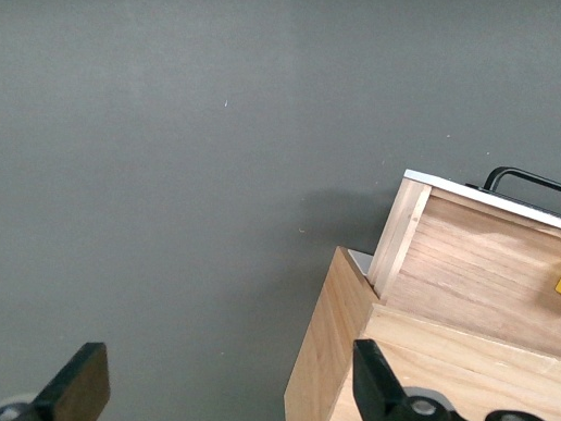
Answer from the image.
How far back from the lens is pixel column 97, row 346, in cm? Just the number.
14.2

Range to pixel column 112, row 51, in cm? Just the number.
54.5

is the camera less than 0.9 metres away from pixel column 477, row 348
Yes

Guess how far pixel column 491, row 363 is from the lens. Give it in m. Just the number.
0.422

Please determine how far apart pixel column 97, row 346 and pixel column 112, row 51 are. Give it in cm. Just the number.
50.4

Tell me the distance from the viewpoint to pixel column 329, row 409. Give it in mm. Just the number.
440

